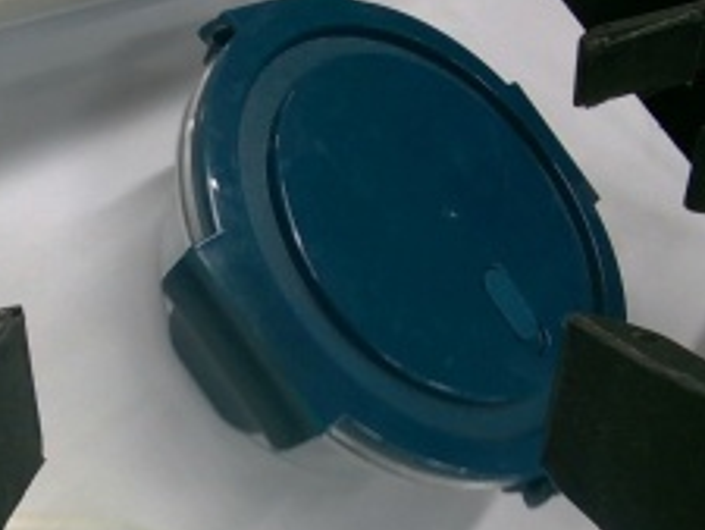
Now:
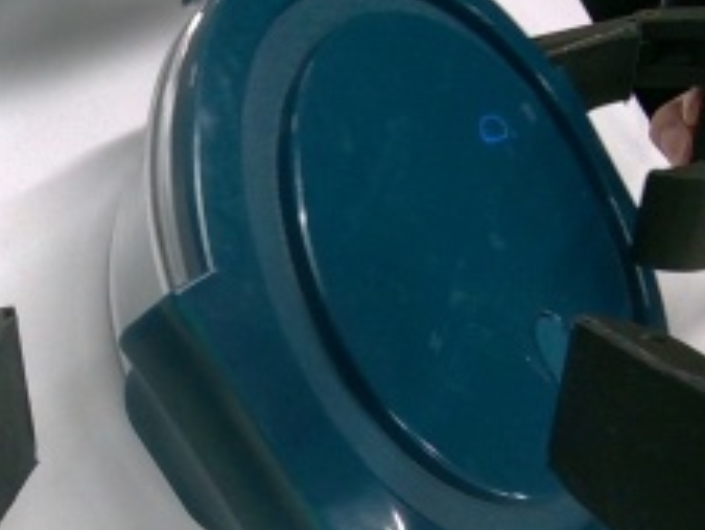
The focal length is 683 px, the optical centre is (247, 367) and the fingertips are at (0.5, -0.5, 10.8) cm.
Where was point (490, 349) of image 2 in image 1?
[442, 289]
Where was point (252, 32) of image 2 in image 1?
[246, 78]
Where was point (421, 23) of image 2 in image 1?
[386, 59]
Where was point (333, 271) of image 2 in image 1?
[310, 234]
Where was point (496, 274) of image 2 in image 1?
[448, 236]
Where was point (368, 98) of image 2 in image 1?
[339, 112]
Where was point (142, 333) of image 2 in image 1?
[177, 272]
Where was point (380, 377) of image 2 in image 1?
[349, 307]
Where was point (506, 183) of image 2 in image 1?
[459, 170]
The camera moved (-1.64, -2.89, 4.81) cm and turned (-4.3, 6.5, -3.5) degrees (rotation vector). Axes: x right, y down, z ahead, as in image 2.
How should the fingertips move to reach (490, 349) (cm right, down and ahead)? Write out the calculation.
Same point in image 1: (442, 289)
Lens distortion: small
Corrected for the turn = (442, 289) rotated by (4.3, -6.5, 3.5) degrees = (368, 249)
Shift in x = 368 - 490 = -122 px
Pixels from centre = 368 - 247 = 121 px
Depth = (focal length * move right - pixels from centre * move ahead) / shift = (683 * (-1.64) - 121 * 4.81) / (-122) = (-1120.12 - 582.01) / (-122) = -1702.13 / (-122) = 14.0 cm
Right of the camera = (x - centre x) * depth / focal length = (490 - 247) * 14.0 / 683 = 5.0 cm
Down from the camera = (y - centre y) * depth / focal length = (349 - 367) * 14.0 / 683 = -0.4 cm
Offset = (right, down, depth) - fingertips = (5.0, -0.4, 14.0) - (0.5, -0.5, 10.8) = (4.5, 0.1, 3.2) cm
Between the fingers? no
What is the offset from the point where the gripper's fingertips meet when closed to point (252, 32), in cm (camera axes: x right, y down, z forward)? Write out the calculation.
Same point in image 1: (246, 78)
Lens distortion: small
Corrected for the turn = (246, 78) rotated by (4.3, -6.5, 3.5) degrees = (187, 12)
Shift in x = 187 - 252 = -65 px
Pixels from centre = 187 - 247 = -60 px
Depth = (focal length * move right - pixels from centre * move ahead) / shift = (683 * (-1.64) - (-60) * 4.81) / (-65) = (-1120.12 - (-288.6)) / (-65) = -831.52 / (-65) = 12.8 cm
Right of the camera = (x - centre x) * depth / focal length = (252 - 247) * 12.8 / 683 = 0.1 cm
Down from the camera = (y - centre y) * depth / focal length = (32 - 367) * 12.8 / 683 = -6.3 cm
Offset = (right, down, depth) - fingertips = (0.1, -6.3, 12.8) - (0.5, -0.5, 10.8) = (-0.4, -5.8, 2.0) cm
Between the fingers? no
